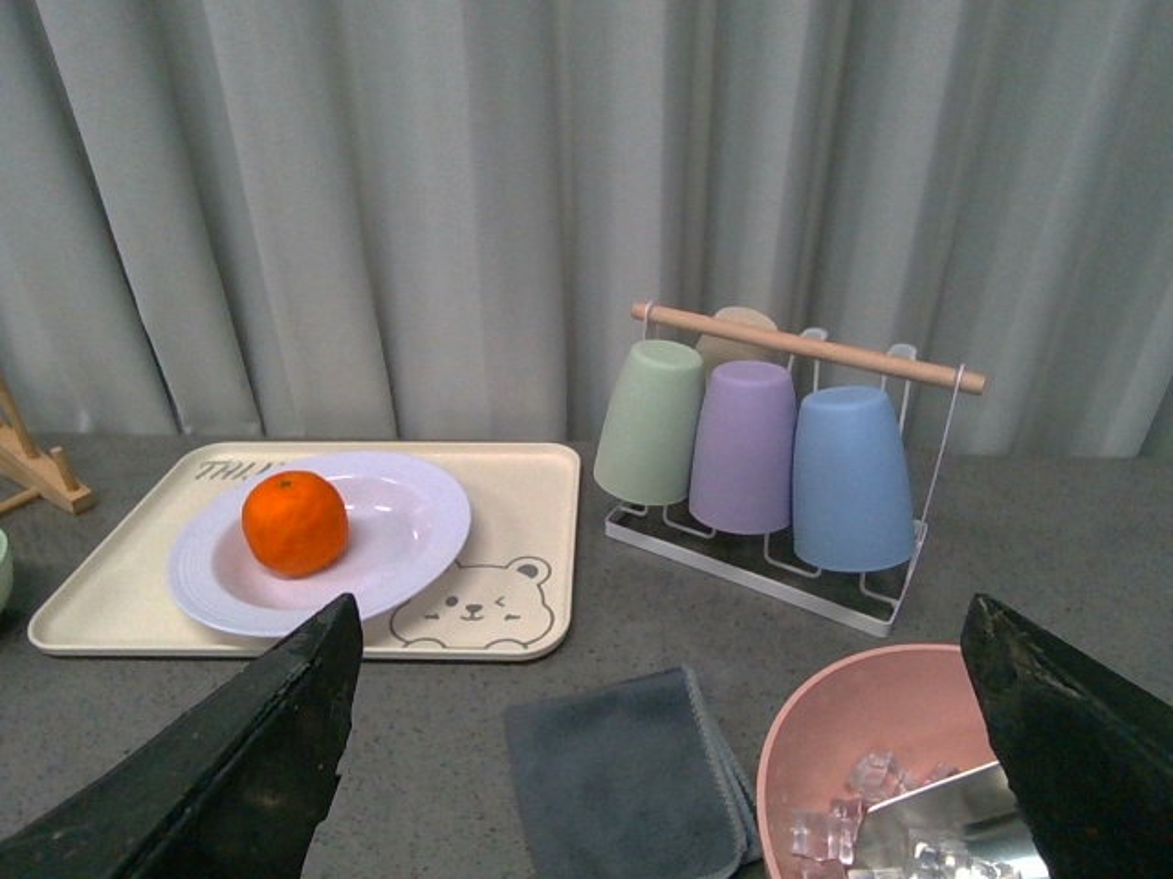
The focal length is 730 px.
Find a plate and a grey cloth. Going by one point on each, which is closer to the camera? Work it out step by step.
Plate: pixel (409, 511), depth ≈ 62.3 cm
Grey cloth: pixel (633, 788), depth ≈ 39.4 cm
Depths: 39.4 < 62.3
Closer: grey cloth
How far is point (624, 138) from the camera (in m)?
0.603
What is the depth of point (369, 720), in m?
0.448
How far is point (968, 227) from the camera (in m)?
0.656
